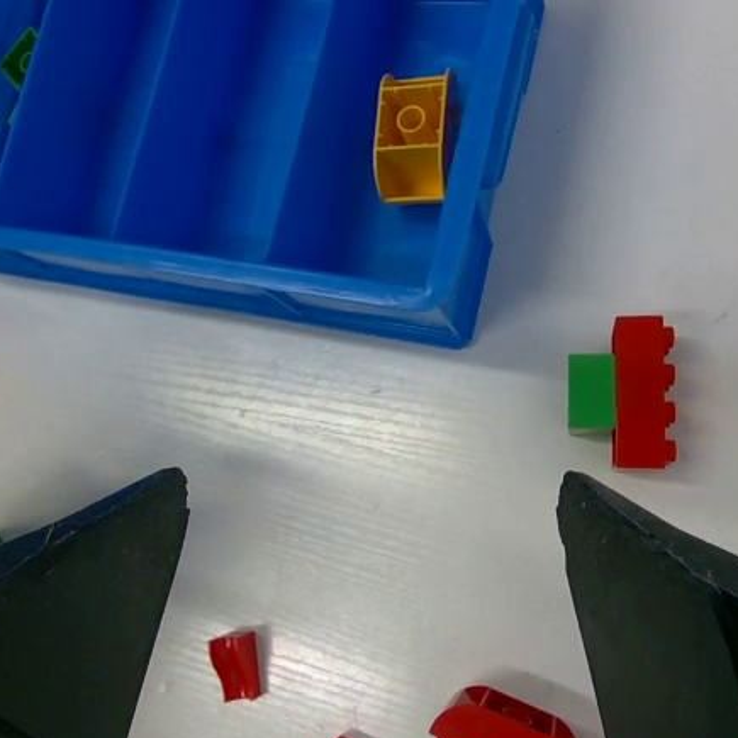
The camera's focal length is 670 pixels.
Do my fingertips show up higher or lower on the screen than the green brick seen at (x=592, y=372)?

Lower.

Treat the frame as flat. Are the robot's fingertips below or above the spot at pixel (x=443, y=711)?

Above.

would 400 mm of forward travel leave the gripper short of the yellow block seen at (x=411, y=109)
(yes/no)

No.

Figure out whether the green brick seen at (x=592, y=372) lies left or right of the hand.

right

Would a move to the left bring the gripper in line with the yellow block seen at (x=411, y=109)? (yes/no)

No.

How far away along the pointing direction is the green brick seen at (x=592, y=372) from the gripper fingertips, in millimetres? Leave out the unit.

108

